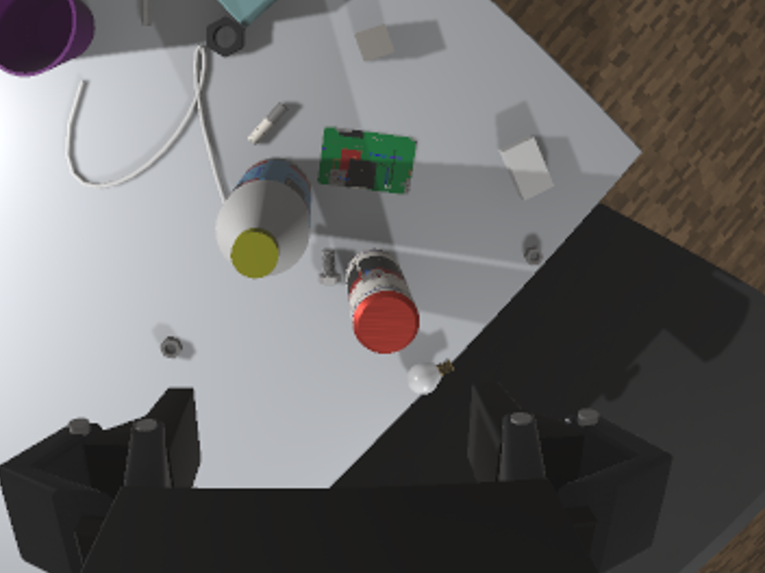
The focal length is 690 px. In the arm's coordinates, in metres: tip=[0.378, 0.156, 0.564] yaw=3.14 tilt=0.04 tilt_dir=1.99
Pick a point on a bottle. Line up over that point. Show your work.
Bottle: pixel (268, 215)
Where the gripper would land: (321, 160)
Error right in the picture ≈ -0.037 m
Error up in the picture ≈ -0.012 m
Picture right, in the arm's axes = (cos(yaw), sin(yaw)) = (cos(3.14), sin(3.14)) = (-1.000, 0.002)
Picture up, in the arm's axes = (-sin(yaw), cos(yaw)) = (-0.002, -1.000)
Move = error right × picture right + error up × picture up = -0.037 × (-1.000, 0.002) + (-0.012) × (-0.002, -1.000) = (0.037, 0.012) m
Goal = tip + move = (0.378, 0.156) + (0.037, 0.012) = (0.415, 0.168) m
Length of the move = √(0.037² + 0.012²) = 0.039 m
Already lined up (within 0.02 m)? 0.039 ≥ 0.02, so no
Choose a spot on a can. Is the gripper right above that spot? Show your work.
Can: pixel (381, 302)
Where the gripper would land: (321, 160)
Error right in the picture ≈ 0.043 m
Error up in the picture ≈ -0.093 m
Picture right, in the arm's axes = (cos(yaw), sin(yaw)) = (cos(3.14), sin(3.14)) = (-1.000, 0.002)
Picture up, in the arm's axes = (-sin(yaw), cos(yaw)) = (-0.002, -1.000)
Move = error right × picture right + error up × picture up = 0.043 × (-1.000, 0.002) + (-0.093) × (-0.002, -1.000) = (-0.043, 0.093) m
Goal = tip + move = (0.378, 0.156) + (-0.043, 0.093) = (0.335, 0.249) m
Length of the move = √((-0.043)² + 0.093²) = 0.102 m
Lined up (within 0.02 m)? 0.102 ≥ 0.02, so no
